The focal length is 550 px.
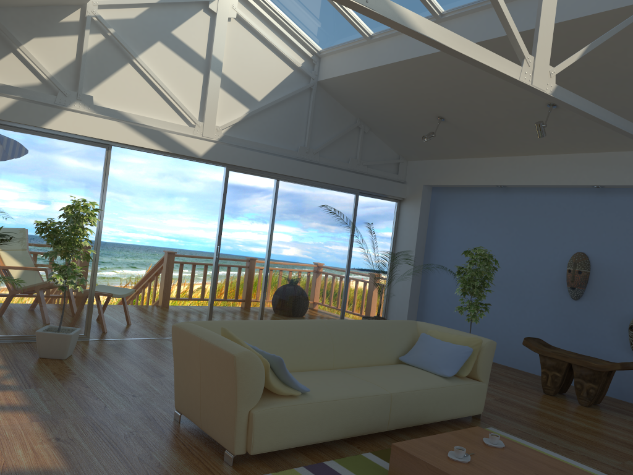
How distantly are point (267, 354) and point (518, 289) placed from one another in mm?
4378

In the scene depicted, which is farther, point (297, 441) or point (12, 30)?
point (12, 30)

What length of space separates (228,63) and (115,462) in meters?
4.59

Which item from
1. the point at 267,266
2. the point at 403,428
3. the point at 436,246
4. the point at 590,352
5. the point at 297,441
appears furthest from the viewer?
the point at 436,246

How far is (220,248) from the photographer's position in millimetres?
6318

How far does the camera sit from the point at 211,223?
12808 mm

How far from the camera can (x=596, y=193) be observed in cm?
604

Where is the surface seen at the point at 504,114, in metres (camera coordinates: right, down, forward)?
(2.03, -1.33, 5.92)

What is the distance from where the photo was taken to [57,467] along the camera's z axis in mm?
2775

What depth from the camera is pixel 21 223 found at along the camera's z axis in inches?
201

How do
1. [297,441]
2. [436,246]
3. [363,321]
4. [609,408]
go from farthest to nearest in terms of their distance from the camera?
1. [436,246]
2. [609,408]
3. [363,321]
4. [297,441]

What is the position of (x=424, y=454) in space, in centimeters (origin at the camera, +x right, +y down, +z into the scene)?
(58, 117, 297)

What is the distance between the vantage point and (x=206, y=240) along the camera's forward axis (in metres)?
12.8

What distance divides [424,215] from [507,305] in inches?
69.6

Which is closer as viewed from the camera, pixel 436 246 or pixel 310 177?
pixel 310 177

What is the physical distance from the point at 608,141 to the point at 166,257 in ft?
19.2

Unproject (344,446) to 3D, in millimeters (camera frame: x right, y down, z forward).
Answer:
(180, 1337, 3512)

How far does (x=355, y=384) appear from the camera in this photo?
3679 millimetres

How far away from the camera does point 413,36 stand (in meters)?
2.38

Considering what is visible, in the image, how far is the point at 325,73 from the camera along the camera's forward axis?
6.82 metres

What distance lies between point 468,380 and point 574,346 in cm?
249

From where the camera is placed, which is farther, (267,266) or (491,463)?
(267,266)

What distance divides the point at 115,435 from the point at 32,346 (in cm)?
226
